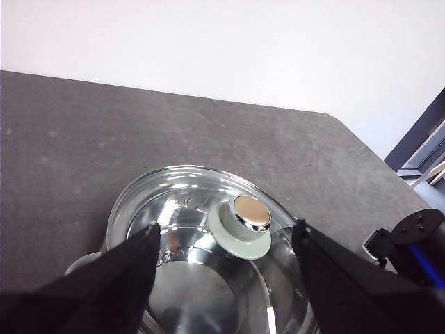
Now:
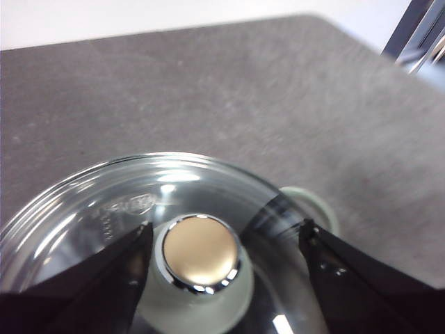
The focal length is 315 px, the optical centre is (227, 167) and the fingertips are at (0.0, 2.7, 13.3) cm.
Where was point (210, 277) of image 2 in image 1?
[255, 223]
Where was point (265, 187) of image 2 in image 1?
[281, 211]
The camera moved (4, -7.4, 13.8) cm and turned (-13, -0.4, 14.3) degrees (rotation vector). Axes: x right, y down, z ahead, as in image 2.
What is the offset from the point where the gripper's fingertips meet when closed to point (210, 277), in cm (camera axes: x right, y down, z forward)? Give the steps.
In image 1: (255, 223)
Lens distortion: small
Corrected for the turn = (255, 223) rotated by (13, 0.4, -14.3) degrees = (261, 143)
Shift in y = 143 − 277 = -134 px
Pixels from centre = 143 − 167 = -24 px
Depth = (focal length × move down − pixels from centre × move ahead) / shift = (315 × (-7.4) − (-24) × 13.8) / (-134) = (-2331 − (-331.2)) / (-134) = -1999.8 / (-134) = 14.9 cm
Right of the camera = (x − centre x) × depth / focal length = (210 − 227) × 14.9 / 315 = -0.8 cm
Down from the camera = (y − centre y) × depth / focal length = (277 − 167) × 14.9 / 315 = 5.2 cm
From the fingertips = (right, down, depth) − fingertips = (-0.8, 5.2, 14.9) − (0.0, 2.7, 13.3) = (-0.8, 2.5, 1.6) cm
Between the fingers? no
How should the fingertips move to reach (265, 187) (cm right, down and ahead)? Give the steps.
In image 1: (281, 211)
Lens distortion: small
Corrected for the turn = (281, 211) rotated by (13, 0.4, -14.3) degrees = (283, 125)
Shift in y = 125 − 187 = -62 px
Pixels from centre = 125 − 167 = -42 px
Depth = (focal length × move down − pixels from centre × move ahead) / shift = (315 × (-7.4) − (-42) × 13.8) / (-62) = (-2331 − (-579.6)) / (-62) = -1751.4 / (-62) = 28.2 cm
Right of the camera = (x − centre x) × depth / focal length = (265 − 227) × 28.2 / 315 = 3.4 cm
Down from the camera = (y − centre y) × depth / focal length = (187 − 167) × 28.2 / 315 = 1.8 cm
From the fingertips = (right, down, depth) − fingertips = (3.4, 1.8, 28.2) − (0.0, 2.7, 13.3) = (3.4, -0.9, 14.9) cm
Between the fingers? no
